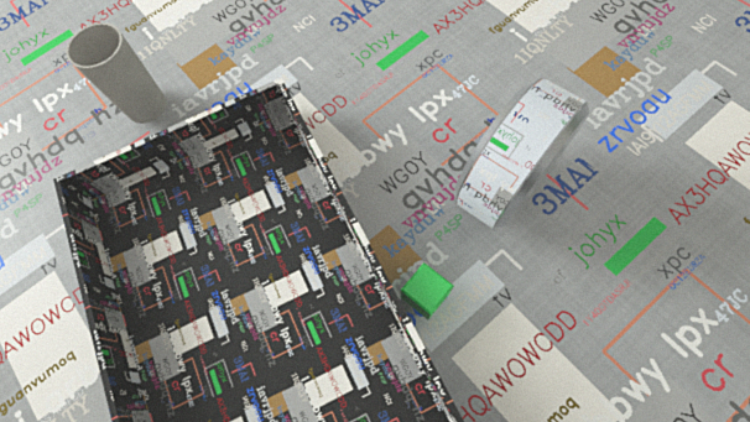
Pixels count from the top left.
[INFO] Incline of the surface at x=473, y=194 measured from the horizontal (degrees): 77
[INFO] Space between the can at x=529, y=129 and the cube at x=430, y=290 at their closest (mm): 40
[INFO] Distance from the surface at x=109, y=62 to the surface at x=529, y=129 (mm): 260
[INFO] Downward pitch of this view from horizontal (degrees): 67
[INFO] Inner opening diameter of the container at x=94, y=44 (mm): 35
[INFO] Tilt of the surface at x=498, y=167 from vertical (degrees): 44
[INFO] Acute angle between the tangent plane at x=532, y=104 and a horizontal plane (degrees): 4
